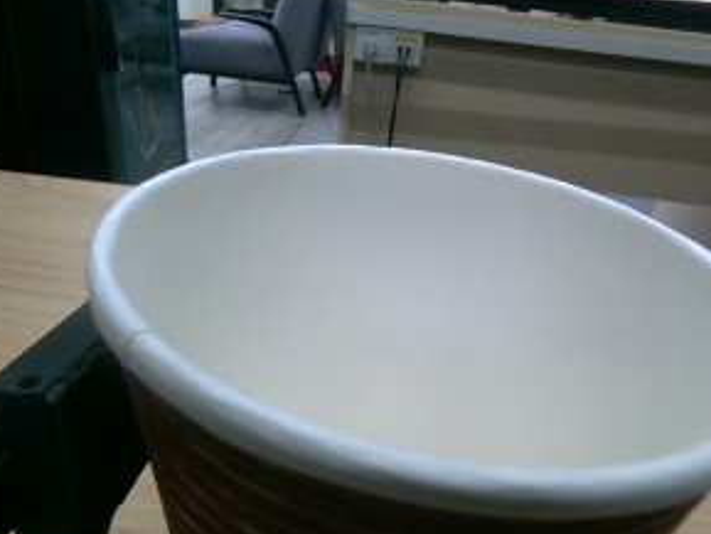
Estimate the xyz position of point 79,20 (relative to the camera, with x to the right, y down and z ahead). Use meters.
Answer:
(-0.647, -0.579, 1.263)

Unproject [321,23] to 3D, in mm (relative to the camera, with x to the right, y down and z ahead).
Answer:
(-215, -1540, 3378)

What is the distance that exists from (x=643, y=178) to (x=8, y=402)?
1640 millimetres

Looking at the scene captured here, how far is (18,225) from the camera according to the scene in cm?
30.8

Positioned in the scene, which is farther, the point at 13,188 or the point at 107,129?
the point at 107,129

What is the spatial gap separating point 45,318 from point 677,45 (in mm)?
1479

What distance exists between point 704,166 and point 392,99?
86.0 centimetres

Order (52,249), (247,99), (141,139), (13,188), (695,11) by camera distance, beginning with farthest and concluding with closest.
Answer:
(247,99)
(141,139)
(695,11)
(13,188)
(52,249)

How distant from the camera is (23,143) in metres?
1.305

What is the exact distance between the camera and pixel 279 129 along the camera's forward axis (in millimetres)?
3007

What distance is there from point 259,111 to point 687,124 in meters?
2.541

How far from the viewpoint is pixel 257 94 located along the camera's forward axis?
3781mm

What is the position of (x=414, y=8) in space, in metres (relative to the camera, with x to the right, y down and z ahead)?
(0.148, -0.642, 1.323)

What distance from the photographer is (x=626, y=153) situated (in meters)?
1.426

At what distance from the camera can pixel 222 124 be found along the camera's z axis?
9.888ft

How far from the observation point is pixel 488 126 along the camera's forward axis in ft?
4.733

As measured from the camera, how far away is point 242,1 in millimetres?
4249

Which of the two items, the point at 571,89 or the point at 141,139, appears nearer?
the point at 571,89

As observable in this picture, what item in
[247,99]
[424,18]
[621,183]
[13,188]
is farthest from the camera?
[247,99]

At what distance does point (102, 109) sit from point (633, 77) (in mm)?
1349

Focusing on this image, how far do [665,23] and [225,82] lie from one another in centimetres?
345.0

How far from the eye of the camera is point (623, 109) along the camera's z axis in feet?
4.512

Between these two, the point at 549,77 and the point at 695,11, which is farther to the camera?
the point at 549,77
